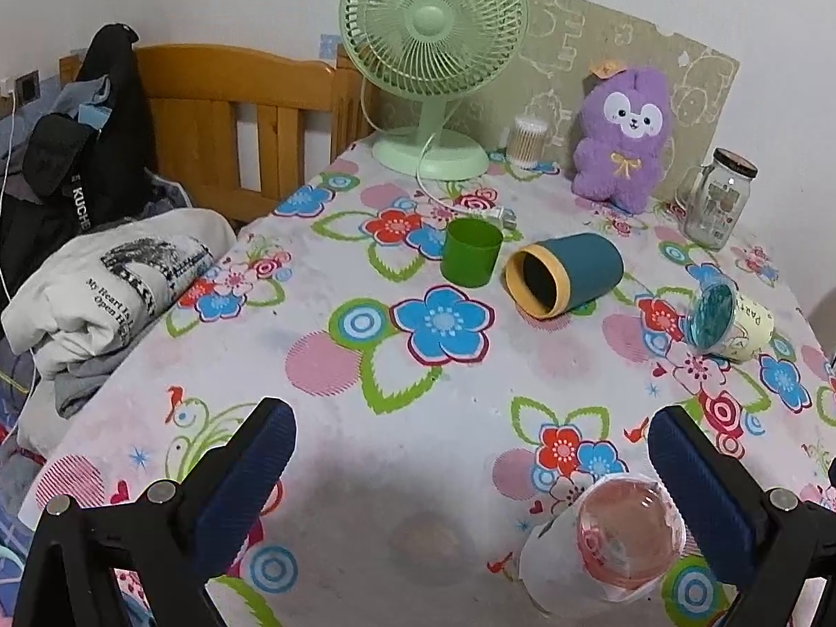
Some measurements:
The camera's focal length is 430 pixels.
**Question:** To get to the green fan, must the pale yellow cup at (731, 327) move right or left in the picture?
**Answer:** Left.

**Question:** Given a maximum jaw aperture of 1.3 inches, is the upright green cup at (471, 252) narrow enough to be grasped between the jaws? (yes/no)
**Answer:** No.

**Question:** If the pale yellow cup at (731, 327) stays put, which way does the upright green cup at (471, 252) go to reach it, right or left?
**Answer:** Right.

